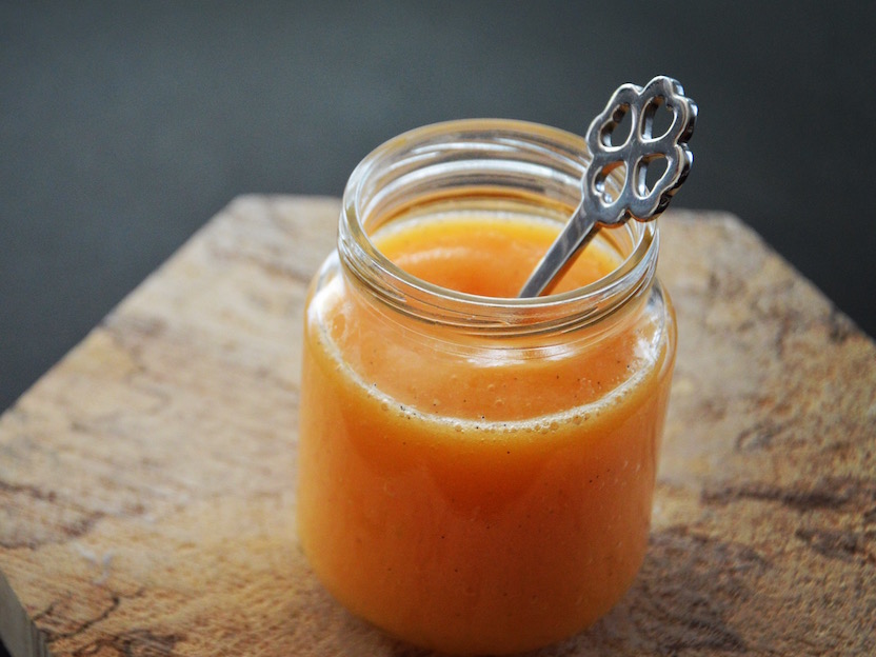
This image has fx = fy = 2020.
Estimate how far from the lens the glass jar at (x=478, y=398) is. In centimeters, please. 35.2 cm
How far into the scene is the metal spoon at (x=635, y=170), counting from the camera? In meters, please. 0.348 m
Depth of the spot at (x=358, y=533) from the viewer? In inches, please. 14.8 in
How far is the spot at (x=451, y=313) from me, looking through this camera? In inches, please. 13.6 in
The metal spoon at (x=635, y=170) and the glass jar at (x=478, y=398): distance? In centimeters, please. 4.8 cm
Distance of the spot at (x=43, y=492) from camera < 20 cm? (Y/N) N
